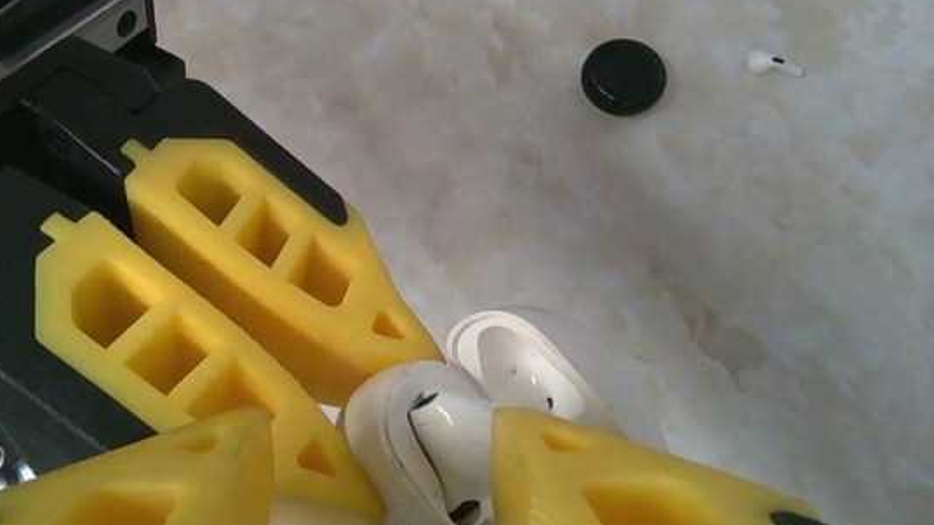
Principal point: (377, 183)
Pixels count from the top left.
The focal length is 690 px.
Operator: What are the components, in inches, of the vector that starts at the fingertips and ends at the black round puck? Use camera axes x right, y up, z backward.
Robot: 5.7, 3.8, -12.2
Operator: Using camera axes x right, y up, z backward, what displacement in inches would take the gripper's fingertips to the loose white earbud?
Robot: 9.1, 4.3, -12.5
